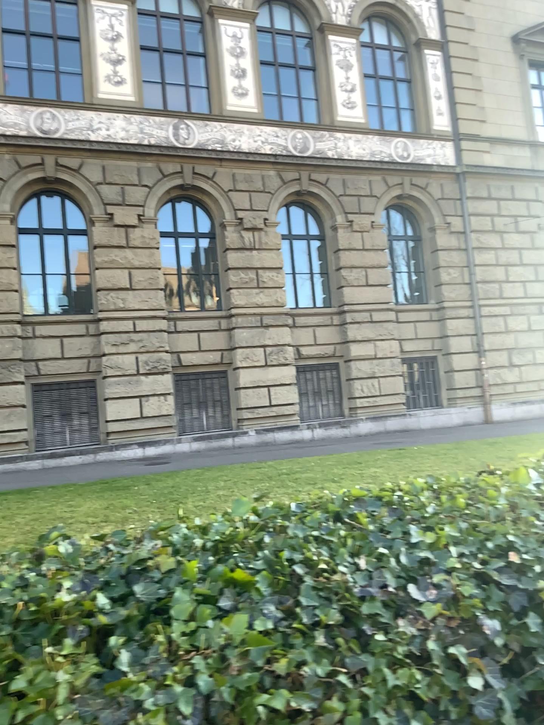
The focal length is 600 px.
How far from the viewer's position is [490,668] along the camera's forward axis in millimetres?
1261

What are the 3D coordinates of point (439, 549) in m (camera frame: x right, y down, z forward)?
(0.43, 0.49, 1.52)

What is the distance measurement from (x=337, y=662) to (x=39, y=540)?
0.88 metres

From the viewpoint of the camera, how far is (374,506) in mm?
1765

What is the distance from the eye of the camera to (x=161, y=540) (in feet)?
5.40

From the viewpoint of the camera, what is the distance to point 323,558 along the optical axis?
4.77 feet

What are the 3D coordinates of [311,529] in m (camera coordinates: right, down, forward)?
(0.11, 0.46, 1.59)

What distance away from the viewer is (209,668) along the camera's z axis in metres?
1.14

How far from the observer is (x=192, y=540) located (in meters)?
1.60

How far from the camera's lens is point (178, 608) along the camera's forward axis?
1283 millimetres

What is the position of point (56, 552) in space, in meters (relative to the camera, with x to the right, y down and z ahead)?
(-0.54, 0.50, 1.51)

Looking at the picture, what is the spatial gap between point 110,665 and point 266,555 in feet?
1.47

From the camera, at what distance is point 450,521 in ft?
5.50

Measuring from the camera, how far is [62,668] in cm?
112

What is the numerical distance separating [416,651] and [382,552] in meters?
0.28
